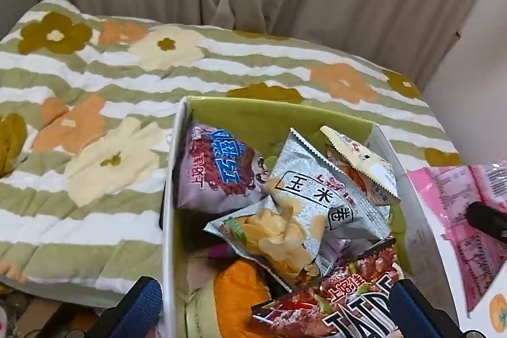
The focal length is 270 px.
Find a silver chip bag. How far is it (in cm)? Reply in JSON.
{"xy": [311, 201], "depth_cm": 18.0}
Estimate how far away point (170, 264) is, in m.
0.161
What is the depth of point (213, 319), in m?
0.173
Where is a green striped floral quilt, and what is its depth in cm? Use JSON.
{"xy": [47, 175], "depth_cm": 44.4}
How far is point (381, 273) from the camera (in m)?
0.169
